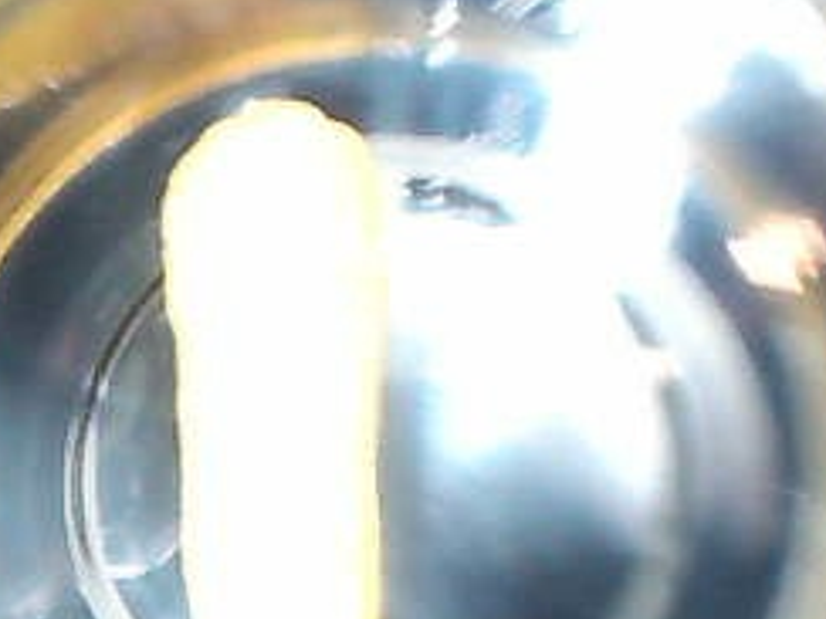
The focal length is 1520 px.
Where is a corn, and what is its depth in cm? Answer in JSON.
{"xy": [275, 438], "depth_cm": 29.9}
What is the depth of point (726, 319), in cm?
32.8
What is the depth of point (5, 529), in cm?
32.7
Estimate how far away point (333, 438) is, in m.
0.302
